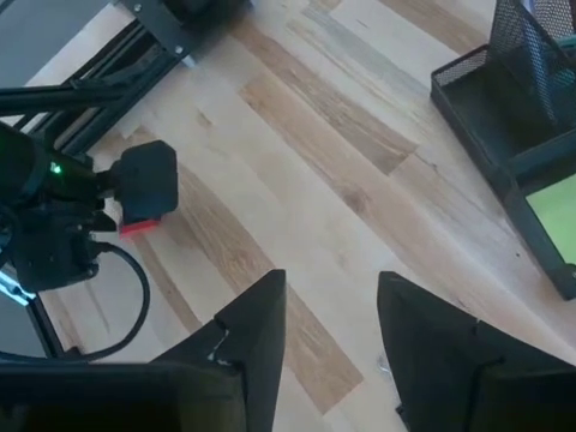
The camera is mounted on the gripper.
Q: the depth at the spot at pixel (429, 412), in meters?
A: 0.075 m
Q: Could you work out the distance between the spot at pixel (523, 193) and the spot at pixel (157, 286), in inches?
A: 13.6 in
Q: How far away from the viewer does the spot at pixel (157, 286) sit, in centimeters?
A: 39.8 cm
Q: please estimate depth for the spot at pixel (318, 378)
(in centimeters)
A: 32.3 cm
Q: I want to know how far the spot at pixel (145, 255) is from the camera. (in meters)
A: 0.414 m
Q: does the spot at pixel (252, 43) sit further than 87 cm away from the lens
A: No
